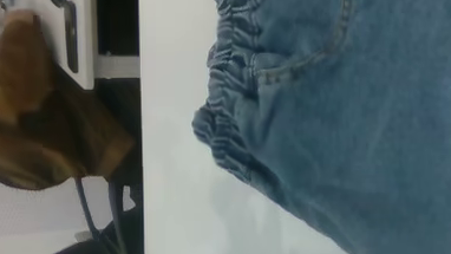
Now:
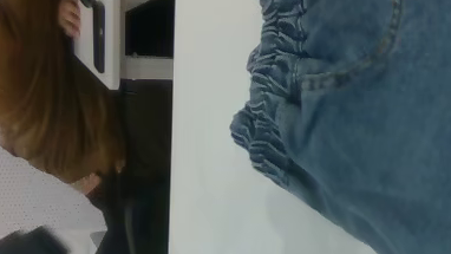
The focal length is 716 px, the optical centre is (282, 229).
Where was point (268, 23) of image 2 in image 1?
[223, 18]
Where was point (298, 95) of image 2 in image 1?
[255, 89]
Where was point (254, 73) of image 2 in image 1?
[212, 69]
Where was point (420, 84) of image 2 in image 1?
[371, 76]
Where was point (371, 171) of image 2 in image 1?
[328, 165]
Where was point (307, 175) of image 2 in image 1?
[268, 170]
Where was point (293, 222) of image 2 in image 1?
[260, 217]
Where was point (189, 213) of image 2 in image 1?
[162, 211]
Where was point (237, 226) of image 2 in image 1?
[209, 223]
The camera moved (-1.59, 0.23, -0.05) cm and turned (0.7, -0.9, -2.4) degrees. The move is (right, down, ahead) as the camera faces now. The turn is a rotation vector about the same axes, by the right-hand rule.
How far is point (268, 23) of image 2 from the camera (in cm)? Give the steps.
Match in image 1: (223, 18)
Lens distortion: small
With the camera's turn undone = (223, 18) rotated by (-0.7, 0.9, 2.4) degrees = (243, 26)
Disparity in x = 243 - 268 = -25 px
Pixels from centre = 243 - 282 = -39 px
Depth = (focal length * move right - pixels from centre * move ahead) / disparity = (716 * (-1.59) - (-39) * (-0.05)) / (-25) = (-1138.44 - 1.95) / (-25) = -1140.39 / (-25) = 45.6 cm
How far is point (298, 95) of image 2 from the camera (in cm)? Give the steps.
Match in image 1: (255, 89)
Lens distortion: small
With the camera's turn undone = (255, 89) rotated by (-0.7, 0.9, 2.4) degrees = (272, 97)
Disparity in x = 272 - 298 = -26 px
Pixels from centre = 272 - 282 = -10 px
Depth = (focal length * move right - pixels from centre * move ahead) / disparity = (716 * (-1.59) - (-10) * (-0.05)) / (-26) = (-1138.44 - 0.5) / (-26) = -1138.94 / (-26) = 43.8 cm
